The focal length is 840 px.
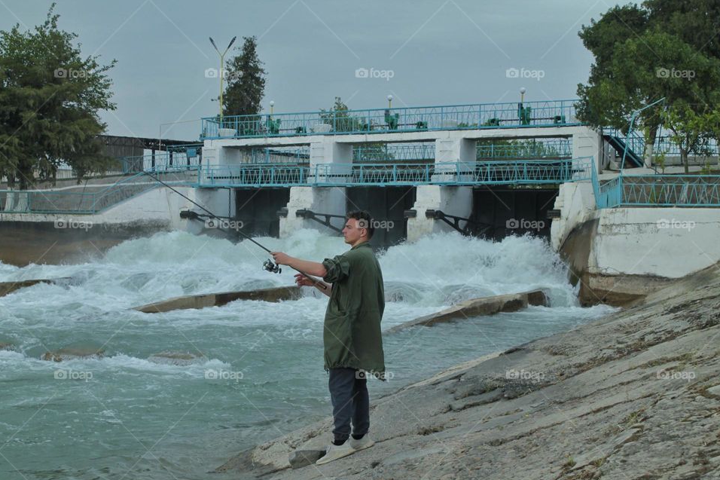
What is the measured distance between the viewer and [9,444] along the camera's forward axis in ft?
27.2

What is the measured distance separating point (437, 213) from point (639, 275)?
10.5 metres

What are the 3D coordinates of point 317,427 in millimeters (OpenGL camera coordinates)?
(-398, -1752, -7851)

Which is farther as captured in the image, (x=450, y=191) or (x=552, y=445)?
(x=450, y=191)

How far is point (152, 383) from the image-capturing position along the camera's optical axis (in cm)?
1122

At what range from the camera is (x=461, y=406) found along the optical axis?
7.83 meters

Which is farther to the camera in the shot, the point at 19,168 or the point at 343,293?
the point at 19,168

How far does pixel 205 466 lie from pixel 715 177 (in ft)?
55.4

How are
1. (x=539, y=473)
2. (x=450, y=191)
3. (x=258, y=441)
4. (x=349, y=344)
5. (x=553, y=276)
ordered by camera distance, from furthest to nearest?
(x=450, y=191) > (x=553, y=276) > (x=258, y=441) > (x=349, y=344) > (x=539, y=473)

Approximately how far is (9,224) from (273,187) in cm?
1020

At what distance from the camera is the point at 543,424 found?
18.7 feet

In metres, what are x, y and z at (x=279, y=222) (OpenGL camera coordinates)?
(-3.52, 0.75, -36.53)

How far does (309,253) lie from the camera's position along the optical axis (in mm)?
29172

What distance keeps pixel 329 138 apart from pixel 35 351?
21891mm

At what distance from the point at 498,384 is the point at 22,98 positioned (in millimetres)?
31096

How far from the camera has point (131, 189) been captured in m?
34.0

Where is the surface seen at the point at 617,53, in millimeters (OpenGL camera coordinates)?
(8824, 6408, -28831)

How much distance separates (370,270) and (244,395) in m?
5.12

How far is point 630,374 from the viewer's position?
680cm

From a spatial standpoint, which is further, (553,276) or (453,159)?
(453,159)

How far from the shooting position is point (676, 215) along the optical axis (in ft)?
62.7

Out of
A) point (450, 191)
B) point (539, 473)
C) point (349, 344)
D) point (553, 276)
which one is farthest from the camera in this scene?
point (450, 191)

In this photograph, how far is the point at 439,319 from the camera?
1709 centimetres
